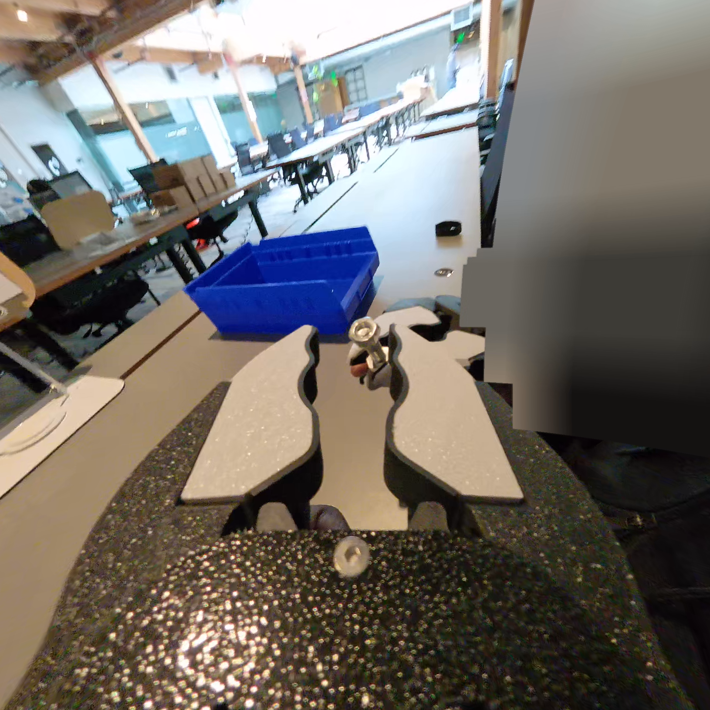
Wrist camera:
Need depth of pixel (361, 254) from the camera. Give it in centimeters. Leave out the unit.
58.6

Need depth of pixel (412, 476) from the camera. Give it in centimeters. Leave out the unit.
6.9

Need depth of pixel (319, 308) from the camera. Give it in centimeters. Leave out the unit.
45.7

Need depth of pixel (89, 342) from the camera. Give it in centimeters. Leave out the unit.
235.5

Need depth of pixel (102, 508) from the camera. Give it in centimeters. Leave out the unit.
33.1

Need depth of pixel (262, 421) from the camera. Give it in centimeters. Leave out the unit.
8.0

